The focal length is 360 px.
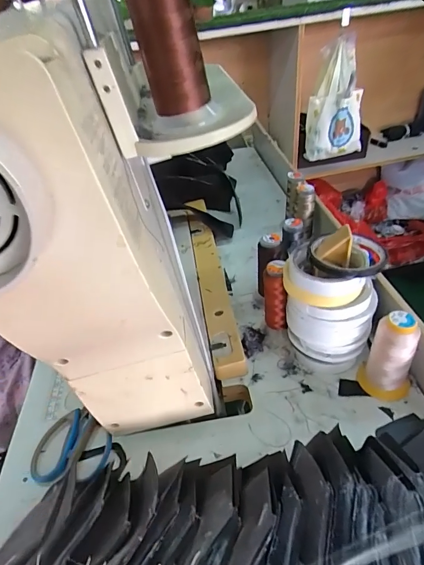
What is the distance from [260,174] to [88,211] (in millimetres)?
888

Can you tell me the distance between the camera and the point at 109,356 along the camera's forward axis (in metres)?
0.354

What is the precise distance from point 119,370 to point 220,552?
0.190 m

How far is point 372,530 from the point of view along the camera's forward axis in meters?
0.322

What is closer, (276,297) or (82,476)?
(82,476)

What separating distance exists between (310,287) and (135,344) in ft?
0.685

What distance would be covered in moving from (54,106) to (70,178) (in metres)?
0.038

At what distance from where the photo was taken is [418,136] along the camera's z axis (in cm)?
160.8

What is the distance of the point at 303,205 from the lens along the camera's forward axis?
70.3cm

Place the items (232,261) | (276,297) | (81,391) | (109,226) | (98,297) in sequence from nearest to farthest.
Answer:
(109,226), (98,297), (81,391), (276,297), (232,261)

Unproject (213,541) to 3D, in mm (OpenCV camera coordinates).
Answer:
(2, 237, 326)

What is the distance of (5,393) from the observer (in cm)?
73.0

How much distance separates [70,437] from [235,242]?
0.504 meters

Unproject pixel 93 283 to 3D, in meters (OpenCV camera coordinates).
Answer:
(-0.086, 0.001, 0.264)

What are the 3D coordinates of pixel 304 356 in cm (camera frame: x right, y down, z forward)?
(13.3, 10.7, 52.0)

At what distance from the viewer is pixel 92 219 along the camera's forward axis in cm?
22.6

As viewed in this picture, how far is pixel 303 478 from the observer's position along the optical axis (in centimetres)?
35.3

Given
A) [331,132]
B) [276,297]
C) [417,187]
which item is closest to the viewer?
[276,297]

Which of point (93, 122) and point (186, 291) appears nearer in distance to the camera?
point (93, 122)

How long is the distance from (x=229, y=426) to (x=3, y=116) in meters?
0.404

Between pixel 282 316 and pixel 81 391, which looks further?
pixel 282 316

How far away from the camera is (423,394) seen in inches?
18.35

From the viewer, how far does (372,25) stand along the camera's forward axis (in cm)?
139.1
